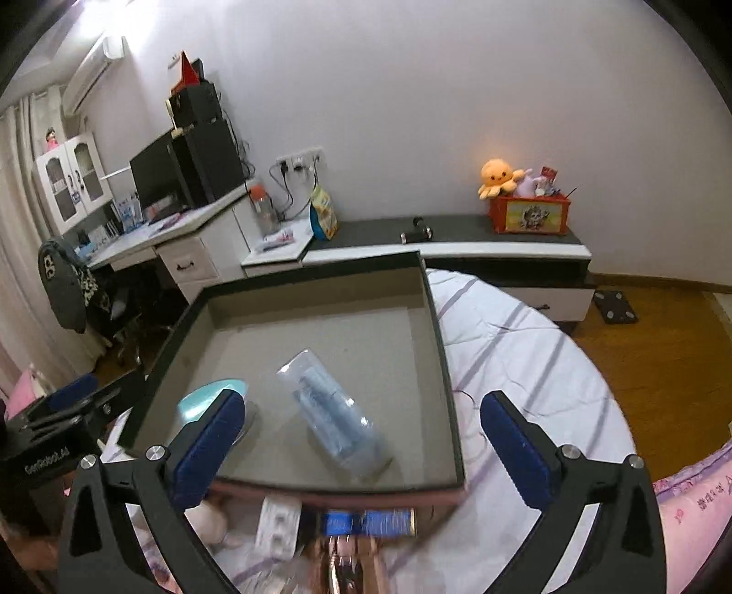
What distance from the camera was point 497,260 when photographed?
3.052ft

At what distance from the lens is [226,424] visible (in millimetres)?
87

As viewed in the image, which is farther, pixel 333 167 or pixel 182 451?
pixel 333 167

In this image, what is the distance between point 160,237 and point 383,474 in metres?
1.23

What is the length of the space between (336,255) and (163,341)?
4.681 ft

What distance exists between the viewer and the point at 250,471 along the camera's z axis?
19.2 centimetres

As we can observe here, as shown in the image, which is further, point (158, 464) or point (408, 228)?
point (408, 228)

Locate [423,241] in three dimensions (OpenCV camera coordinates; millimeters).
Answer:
(244, -279, 1046)

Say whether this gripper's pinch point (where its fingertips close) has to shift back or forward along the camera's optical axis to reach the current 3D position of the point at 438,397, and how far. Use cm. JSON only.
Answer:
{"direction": "forward", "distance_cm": 8.6}

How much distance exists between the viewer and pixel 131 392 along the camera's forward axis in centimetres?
11.6

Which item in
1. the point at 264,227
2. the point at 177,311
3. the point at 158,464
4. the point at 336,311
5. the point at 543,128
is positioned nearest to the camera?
the point at 158,464

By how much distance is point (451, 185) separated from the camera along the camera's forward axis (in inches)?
44.32

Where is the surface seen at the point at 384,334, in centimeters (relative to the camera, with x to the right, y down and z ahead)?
(2.5, 2.1, 28.4)

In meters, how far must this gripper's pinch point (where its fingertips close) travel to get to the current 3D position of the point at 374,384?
0.11

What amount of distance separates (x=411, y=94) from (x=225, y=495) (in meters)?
1.31

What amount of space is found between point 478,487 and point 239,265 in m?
1.24

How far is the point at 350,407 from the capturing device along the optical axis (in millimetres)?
158

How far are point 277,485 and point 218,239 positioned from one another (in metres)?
1.13

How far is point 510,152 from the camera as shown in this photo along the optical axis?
95.2cm

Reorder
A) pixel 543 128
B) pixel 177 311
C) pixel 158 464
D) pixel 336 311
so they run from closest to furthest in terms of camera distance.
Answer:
pixel 158 464 → pixel 336 311 → pixel 543 128 → pixel 177 311

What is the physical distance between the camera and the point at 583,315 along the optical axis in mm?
955

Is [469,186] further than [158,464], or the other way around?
[469,186]

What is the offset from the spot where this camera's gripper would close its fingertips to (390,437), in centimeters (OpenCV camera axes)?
(2.1, 5.7, 7.0)

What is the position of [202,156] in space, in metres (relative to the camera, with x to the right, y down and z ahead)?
(-0.672, -0.672, 0.929)

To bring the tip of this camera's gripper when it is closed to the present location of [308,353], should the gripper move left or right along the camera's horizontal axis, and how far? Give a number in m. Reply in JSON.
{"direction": "left", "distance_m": 0.038}

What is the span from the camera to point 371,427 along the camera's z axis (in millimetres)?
149

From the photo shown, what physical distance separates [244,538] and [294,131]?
4.586 feet
